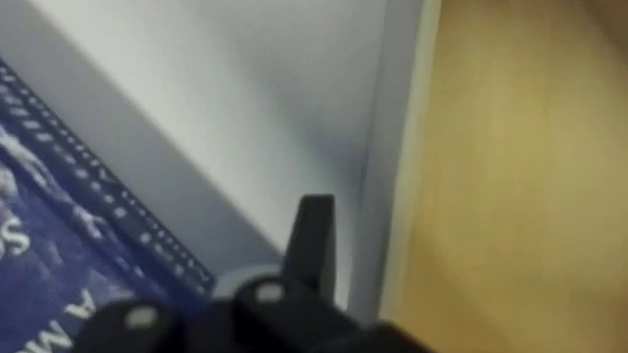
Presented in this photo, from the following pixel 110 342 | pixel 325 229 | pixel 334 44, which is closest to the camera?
pixel 110 342

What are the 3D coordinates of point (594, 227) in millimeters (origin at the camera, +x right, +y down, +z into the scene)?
(93, 17, 230)

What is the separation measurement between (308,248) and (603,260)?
0.457 ft

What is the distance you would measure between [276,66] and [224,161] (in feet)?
0.11

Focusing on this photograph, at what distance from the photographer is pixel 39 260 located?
0.557ft

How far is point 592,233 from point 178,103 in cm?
13.9

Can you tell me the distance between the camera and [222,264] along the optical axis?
227 millimetres

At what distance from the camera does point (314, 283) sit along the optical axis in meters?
0.13

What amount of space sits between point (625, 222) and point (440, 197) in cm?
6.4

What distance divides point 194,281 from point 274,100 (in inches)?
2.45

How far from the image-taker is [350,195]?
0.23 metres

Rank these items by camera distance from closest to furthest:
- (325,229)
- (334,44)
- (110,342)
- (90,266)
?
1. (110,342)
2. (325,229)
3. (90,266)
4. (334,44)

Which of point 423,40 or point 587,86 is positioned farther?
point 587,86

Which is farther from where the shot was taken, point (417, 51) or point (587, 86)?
point (587, 86)

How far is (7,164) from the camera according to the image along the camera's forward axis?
0.17 metres

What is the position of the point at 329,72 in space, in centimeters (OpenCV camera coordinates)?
(0.5, -3.2, 22.1)

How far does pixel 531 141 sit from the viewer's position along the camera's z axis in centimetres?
22.6

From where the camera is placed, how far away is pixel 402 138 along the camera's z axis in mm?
163

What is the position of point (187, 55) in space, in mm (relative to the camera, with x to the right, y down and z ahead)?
(-37, -36, 219)

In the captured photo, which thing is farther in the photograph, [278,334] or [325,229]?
[325,229]

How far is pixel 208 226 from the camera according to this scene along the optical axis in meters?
0.23

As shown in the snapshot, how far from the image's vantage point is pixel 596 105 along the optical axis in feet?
0.74

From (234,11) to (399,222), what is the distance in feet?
0.30
